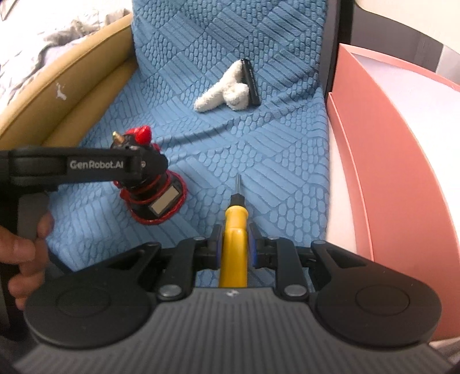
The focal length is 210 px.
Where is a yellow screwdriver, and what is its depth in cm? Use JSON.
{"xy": [233, 264], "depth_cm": 10.5}
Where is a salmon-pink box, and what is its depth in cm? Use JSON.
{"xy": [393, 113], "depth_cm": 12.4}
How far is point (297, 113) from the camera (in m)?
0.316
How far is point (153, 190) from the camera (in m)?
0.206
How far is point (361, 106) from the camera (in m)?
0.185
